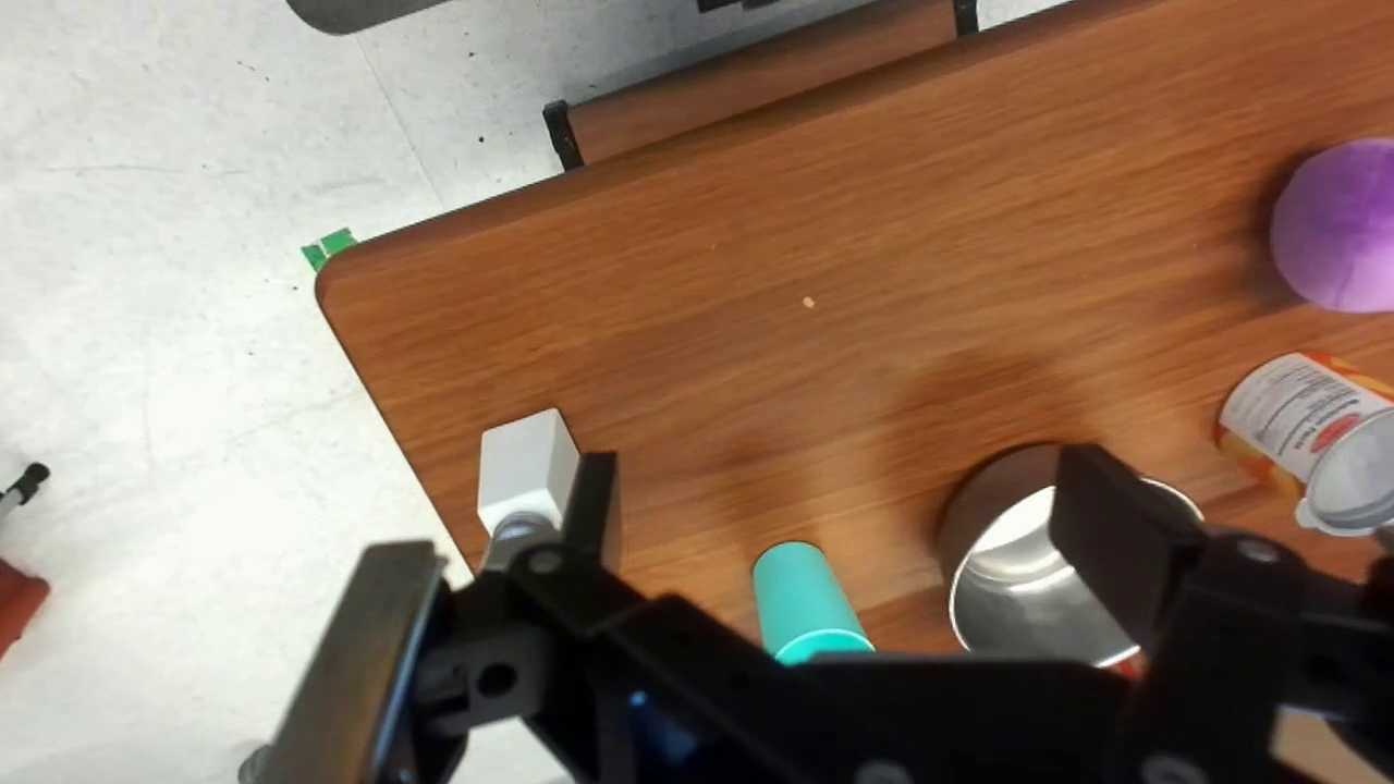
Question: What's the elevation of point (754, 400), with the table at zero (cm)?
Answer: 0.0

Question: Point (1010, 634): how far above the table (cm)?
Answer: 2.5

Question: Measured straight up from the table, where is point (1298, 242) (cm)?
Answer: 3.5

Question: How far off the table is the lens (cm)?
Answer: 31.6

